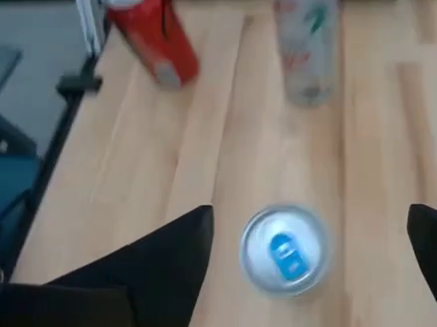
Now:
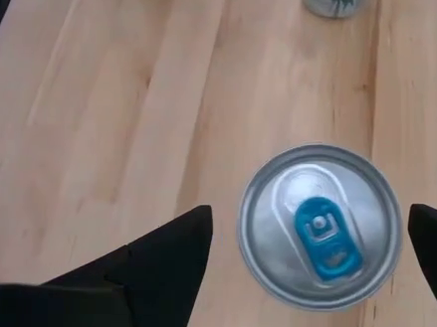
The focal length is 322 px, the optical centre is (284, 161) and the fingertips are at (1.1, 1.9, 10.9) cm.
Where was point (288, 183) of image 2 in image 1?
[266, 226]
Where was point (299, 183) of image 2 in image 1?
[273, 225]
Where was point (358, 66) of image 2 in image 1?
[330, 138]
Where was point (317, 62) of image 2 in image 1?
[299, 138]
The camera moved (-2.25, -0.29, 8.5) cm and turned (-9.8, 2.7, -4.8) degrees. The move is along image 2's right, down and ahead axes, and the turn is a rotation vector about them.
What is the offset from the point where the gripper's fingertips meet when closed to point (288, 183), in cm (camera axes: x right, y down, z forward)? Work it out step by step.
Same point in image 1: (266, 226)
Lens distortion: small
With the camera's turn undone = (266, 226) rotated by (9.8, -2.7, 4.8) degrees = (248, 168)
Disparity in x = 248 - 288 = -40 px
Pixels from centre = 248 - 284 = -36 px
Depth = (focal length * move right - pixels from centre * move ahead) / disparity = (322 * (-2.25) - (-36) * 8.5) / (-40) = (-724.5 - (-306)) / (-40) = -418.5 / (-40) = 10.5 cm
Right of the camera = (x - centre x) * depth / focal length = (288 - 284) * 10.5 / 322 = 0.1 cm
Down from the camera = (y - centre y) * depth / focal length = (183 - 161) * 10.5 / 322 = 0.7 cm
Offset = (right, down, depth) - fingertips = (0.1, 0.7, 10.5) - (1.1, 1.9, 10.9) = (-1.0, -1.2, -0.4) cm
Between the fingers? maybe
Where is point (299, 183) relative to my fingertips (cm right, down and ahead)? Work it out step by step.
Same point in image 1: (273, 225)
Lens distortion: small
With the camera's turn undone = (273, 225) rotated by (9.8, -2.7, 4.8) degrees = (255, 168)
Disparity in x = 255 - 299 = -44 px
Pixels from centre = 255 - 284 = -29 px
Depth = (focal length * move right - pixels from centre * move ahead) / disparity = (322 * (-2.25) - (-29) * 8.5) / (-44) = (-724.5 - (-246.5)) / (-44) = -478 / (-44) = 10.9 cm
Right of the camera = (x - centre x) * depth / focal length = (299 - 284) * 10.9 / 322 = 0.5 cm
Down from the camera = (y - centre y) * depth / focal length = (183 - 161) * 10.9 / 322 = 0.7 cm
Offset = (right, down, depth) - fingertips = (0.5, 0.7, 10.9) - (1.1, 1.9, 10.9) = (-0.6, -1.2, 0.0) cm
Between the fingers? maybe
